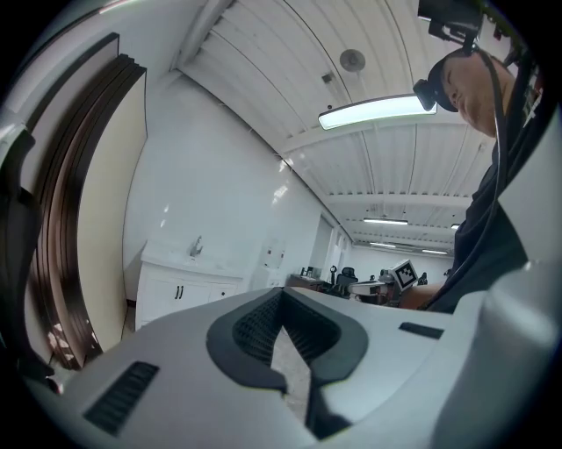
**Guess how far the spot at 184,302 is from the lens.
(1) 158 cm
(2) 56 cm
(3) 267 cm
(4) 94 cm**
4

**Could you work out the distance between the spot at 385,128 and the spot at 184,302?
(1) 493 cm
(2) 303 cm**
2

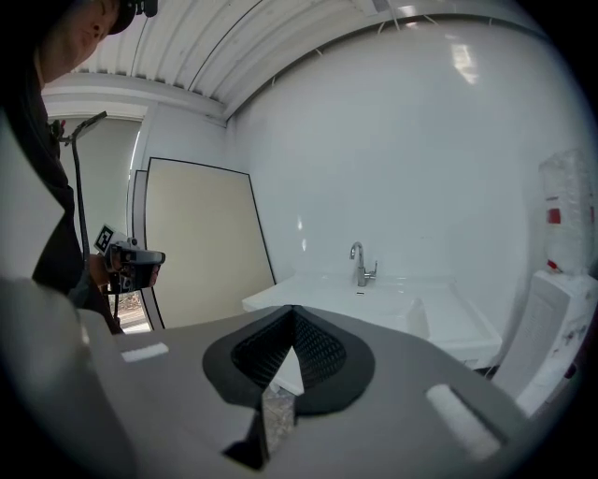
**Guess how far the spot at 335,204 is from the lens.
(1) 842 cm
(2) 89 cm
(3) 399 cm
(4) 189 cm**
2

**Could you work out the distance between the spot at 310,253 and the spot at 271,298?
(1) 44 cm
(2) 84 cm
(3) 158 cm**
1

